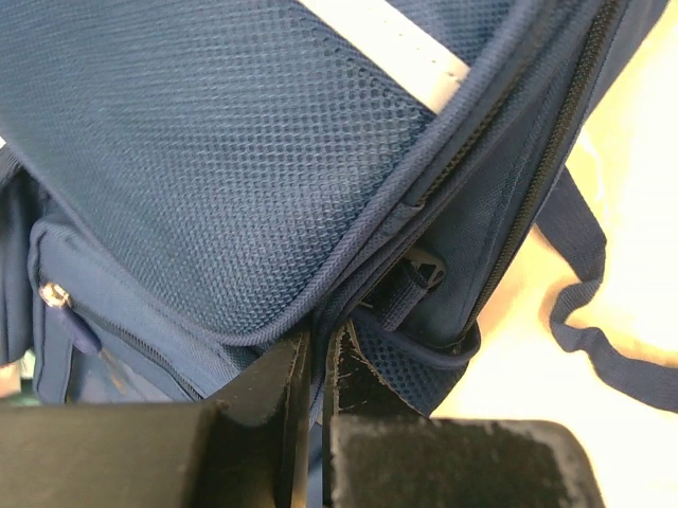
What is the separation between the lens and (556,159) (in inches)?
4.29

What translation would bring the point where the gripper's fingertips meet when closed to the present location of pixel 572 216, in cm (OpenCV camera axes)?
(11.4, -4.3, 4.2)

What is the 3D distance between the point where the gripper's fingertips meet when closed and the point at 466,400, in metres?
0.127

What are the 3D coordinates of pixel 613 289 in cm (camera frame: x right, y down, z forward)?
(12.7, 1.5, 19.4)

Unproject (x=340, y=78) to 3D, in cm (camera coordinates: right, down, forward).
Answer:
(-0.1, -4.1, 9.6)

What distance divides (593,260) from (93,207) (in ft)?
0.683

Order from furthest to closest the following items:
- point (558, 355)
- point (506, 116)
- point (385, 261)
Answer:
point (558, 355) > point (385, 261) > point (506, 116)

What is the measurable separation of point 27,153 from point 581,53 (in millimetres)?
175

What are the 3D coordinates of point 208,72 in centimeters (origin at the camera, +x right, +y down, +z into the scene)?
(-3.7, -5.0, 11.0)

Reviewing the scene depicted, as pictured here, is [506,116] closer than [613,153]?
Yes

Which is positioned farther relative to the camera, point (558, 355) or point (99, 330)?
point (558, 355)

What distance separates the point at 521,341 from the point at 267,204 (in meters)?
0.167

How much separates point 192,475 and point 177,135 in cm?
10.5

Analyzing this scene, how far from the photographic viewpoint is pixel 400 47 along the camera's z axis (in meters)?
0.091

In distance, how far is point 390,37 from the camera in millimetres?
91

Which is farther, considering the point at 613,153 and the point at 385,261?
the point at 613,153

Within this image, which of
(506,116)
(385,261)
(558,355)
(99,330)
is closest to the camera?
(506,116)

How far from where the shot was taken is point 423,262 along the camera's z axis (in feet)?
0.427

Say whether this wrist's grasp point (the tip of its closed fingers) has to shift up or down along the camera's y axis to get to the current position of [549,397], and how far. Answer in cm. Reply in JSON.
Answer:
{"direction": "down", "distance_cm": 4.8}

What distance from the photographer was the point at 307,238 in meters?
0.103

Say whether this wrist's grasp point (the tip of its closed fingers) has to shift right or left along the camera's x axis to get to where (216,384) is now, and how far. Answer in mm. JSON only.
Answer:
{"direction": "left", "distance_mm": 37}

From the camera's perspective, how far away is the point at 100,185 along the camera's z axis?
132 mm

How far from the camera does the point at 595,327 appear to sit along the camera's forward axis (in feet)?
0.645

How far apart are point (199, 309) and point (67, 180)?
0.229 ft

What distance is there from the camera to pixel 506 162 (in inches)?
4.36

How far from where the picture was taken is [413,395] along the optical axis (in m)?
0.136
